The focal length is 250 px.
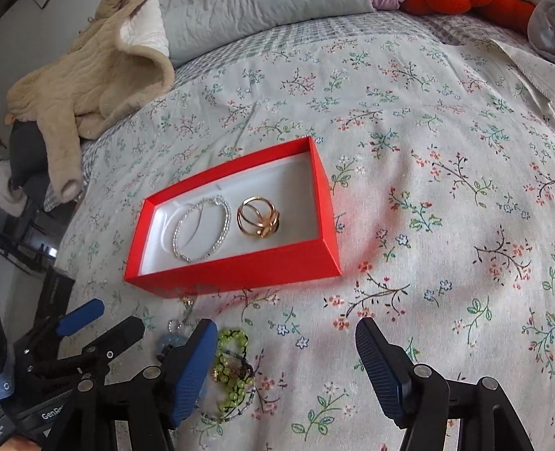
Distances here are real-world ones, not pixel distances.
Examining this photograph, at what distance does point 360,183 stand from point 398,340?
134mm

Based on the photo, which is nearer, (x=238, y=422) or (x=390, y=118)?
(x=238, y=422)

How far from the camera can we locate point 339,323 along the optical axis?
6.32 inches

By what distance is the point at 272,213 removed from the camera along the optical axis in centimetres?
16.7

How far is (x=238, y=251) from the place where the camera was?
17.8 cm

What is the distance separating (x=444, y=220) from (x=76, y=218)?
27.78 inches

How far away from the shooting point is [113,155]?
53.9 cm

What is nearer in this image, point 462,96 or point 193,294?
point 193,294

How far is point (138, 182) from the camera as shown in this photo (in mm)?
380

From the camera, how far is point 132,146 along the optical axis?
1.653 ft

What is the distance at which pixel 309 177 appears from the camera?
178 millimetres

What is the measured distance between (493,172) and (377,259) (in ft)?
0.490

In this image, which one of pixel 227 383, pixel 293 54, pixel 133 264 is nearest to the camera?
pixel 227 383

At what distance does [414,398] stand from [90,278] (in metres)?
0.429

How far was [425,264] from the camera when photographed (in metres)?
0.155

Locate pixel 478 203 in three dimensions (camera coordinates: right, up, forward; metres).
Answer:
(0.165, 0.025, 0.158)

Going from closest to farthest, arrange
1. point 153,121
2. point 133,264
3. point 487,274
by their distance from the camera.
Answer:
point 487,274
point 133,264
point 153,121

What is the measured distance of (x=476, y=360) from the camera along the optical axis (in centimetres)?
10.7

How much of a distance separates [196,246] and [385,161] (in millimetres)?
183

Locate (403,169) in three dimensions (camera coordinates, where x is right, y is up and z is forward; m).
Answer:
(0.110, 0.053, 0.198)

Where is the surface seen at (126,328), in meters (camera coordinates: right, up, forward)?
(-0.107, -0.067, 0.140)

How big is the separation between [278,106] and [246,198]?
20.9 centimetres
